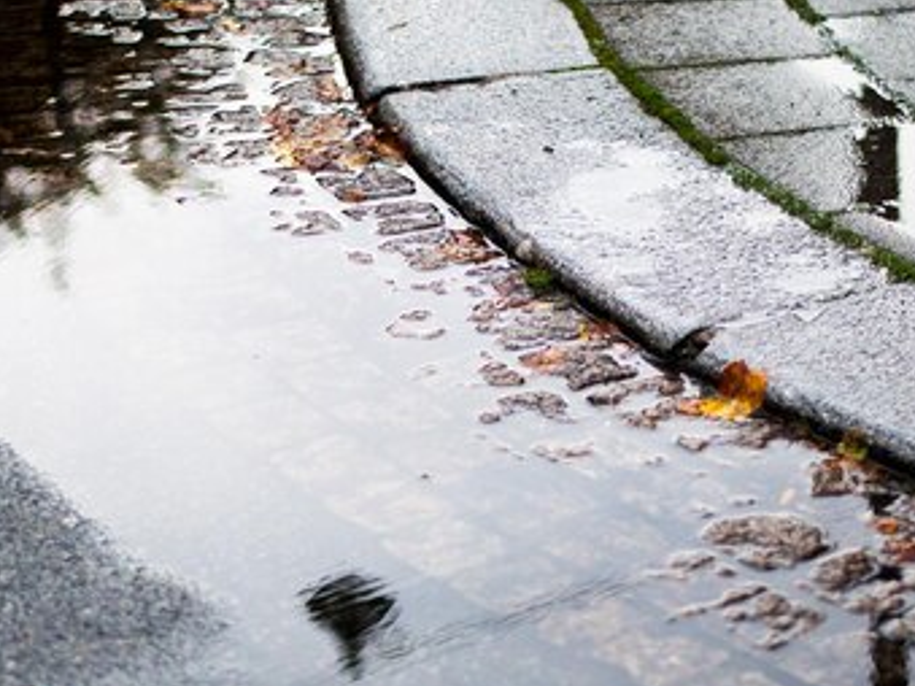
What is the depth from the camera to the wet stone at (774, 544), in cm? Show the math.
Edges: (704, 541), (828, 541)
True size parallel to the image plane ~ 21.4 cm
Apparent size = 828 - 704 = 124 px
Focal length ~ 1850 px
Depth = focal length * true size / apparent size = 1850 * 21.4 / 124 = 319.3 cm
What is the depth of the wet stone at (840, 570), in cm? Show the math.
Edges: (812, 582), (877, 560)
True size parallel to the image plane ~ 11.5 cm
Apparent size = sqrt((877 - 812)**2 + (582 - 560)**2) = 69 px
Depth = focal length * true size / apparent size = 1850 * 11.5 / 69 = 308.3 cm
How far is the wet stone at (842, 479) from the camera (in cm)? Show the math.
Edges: (810, 479), (882, 474)
True size parallel to the image plane ~ 13.1 cm
Apparent size = sqrt((882 - 810)**2 + (479 - 474)**2) = 72 px
Depth = focal length * true size / apparent size = 1850 * 13.1 / 72 = 336.6 cm
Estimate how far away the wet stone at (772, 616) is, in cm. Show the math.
Edges: (720, 612), (824, 618)
True size parallel to the image plane ~ 16.6 cm
Apparent size = sqrt((824 - 720)**2 + (618 - 612)**2) = 104 px
Depth = focal length * true size / apparent size = 1850 * 16.6 / 104 = 295.3 cm
